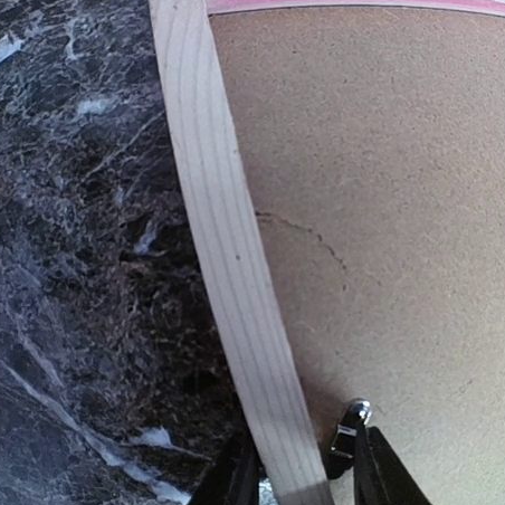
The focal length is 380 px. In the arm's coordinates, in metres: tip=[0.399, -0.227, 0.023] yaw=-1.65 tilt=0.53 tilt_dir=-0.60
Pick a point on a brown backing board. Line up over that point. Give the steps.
Brown backing board: at (455, 171)
Where the gripper would land: (306, 445)
Gap right in the image ≈ 0.049 m
Gap up in the image ≈ 0.075 m
Image right, in the arm's axes = (cos(yaw), sin(yaw)) = (cos(-1.65), sin(-1.65)) = (-0.079, -0.997)
Image up, in the arm's axes = (-sin(yaw), cos(yaw)) = (0.997, -0.079)
Move = gap right * image right + gap up * image up = 0.049 * (-0.079, -0.997) + 0.075 * (0.997, -0.079) = (0.071, -0.055) m
New position = tip + move = (0.399, -0.227) + (0.071, -0.055) = (0.470, -0.282) m
Length of the move = sqrt(0.071^2 + (-0.055)^2) = 0.090 m
Lined up before moving (within 0.02 m)? 0.090 >= 0.02, so no
